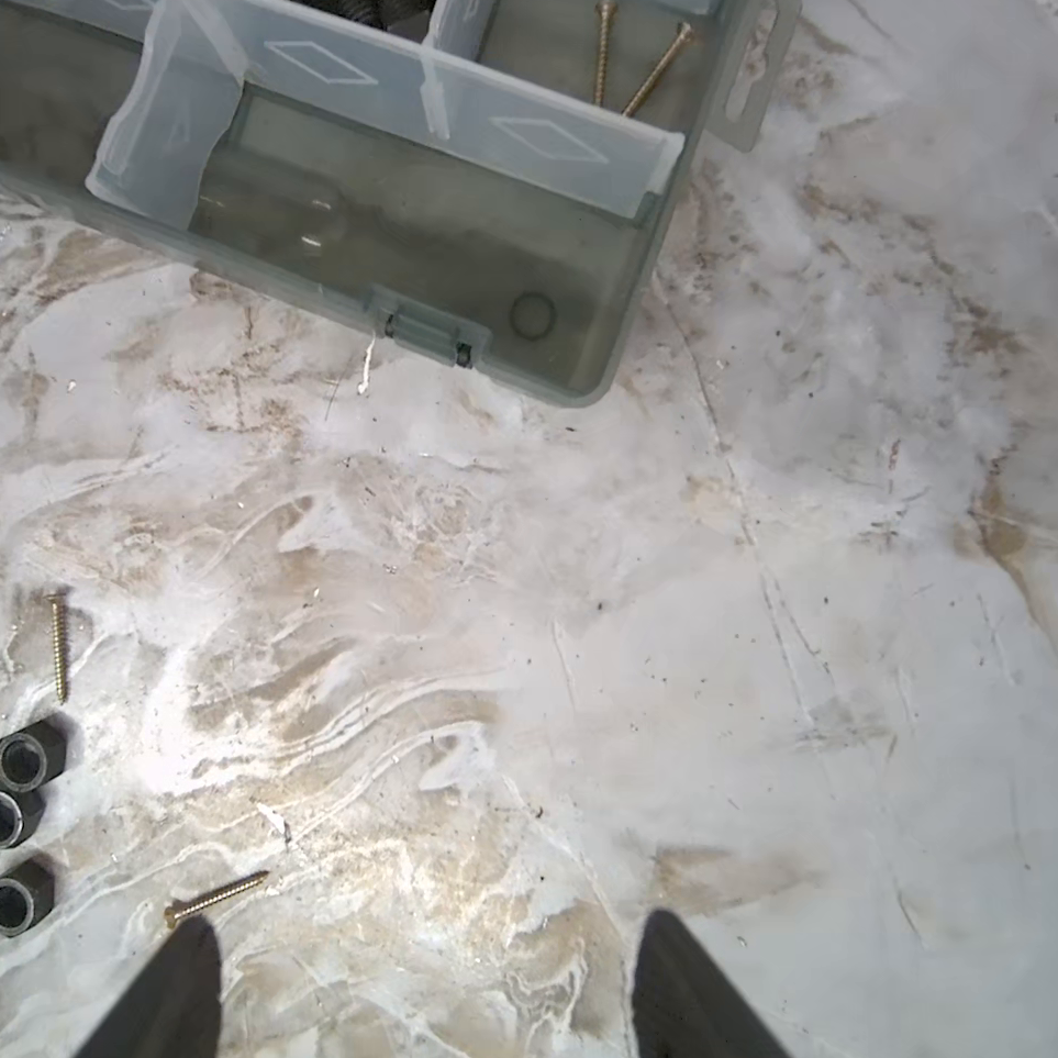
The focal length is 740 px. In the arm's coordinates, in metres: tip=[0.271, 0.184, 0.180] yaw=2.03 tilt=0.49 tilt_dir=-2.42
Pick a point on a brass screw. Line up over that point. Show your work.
Brass screw: pixel (227, 891)
Where the gripper would land: (484, 691)
Offset right in the picture ~ -0.092 m
Offset up in the picture ~ -0.069 m
Picture right, in the arm's axes = (cos(yaw), sin(yaw)) = (cos(2.03), sin(2.03)) = (-0.443, 0.896)
Picture up, in the arm's axes = (-sin(yaw), cos(yaw)) = (-0.896, -0.443)
Move = offset right * picture right + offset up * picture up = -0.092 * (-0.443, 0.896) + (-0.069) * (-0.896, -0.443) = (0.103, -0.052) m
New position = tip + move = (0.271, 0.184) + (0.103, -0.052) = (0.374, 0.132) m
Length of the move = sqrt(0.103**2 + (-0.052)**2) = 0.115 m
Lined up already (within 0.02 m)? 0.115 >= 0.02, so no
